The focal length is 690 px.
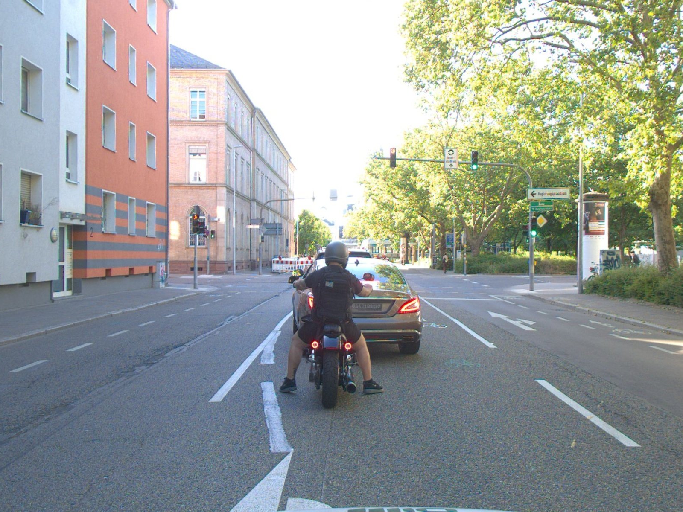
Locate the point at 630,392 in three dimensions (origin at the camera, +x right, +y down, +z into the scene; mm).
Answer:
(3293, 1490, 7760)

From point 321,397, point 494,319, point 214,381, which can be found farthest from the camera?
point 494,319

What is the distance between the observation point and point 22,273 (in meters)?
17.8

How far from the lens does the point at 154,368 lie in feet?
31.5

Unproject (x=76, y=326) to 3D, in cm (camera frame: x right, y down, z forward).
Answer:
(-584, 148, 1543)

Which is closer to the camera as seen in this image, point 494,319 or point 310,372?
point 310,372

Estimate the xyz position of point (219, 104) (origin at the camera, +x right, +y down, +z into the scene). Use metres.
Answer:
(-8.50, -10.12, 48.44)

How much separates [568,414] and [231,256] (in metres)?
45.7

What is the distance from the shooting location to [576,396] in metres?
7.60

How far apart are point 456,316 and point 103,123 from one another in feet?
45.3

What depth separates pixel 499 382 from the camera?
8360 mm

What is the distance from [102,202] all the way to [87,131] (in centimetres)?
238

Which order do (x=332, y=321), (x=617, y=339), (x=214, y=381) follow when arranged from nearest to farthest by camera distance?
(x=332, y=321) → (x=214, y=381) → (x=617, y=339)

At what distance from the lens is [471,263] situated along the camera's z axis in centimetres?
5523

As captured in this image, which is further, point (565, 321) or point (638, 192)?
point (638, 192)

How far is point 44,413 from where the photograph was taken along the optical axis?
706cm

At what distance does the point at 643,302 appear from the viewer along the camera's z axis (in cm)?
2061

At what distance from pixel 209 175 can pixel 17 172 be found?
31111 mm

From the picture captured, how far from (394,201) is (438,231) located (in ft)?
21.6

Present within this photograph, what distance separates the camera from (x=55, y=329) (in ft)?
47.0

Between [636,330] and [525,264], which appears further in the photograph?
[525,264]

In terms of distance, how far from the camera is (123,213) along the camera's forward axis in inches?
1005

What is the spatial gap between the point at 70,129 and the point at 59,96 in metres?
1.21
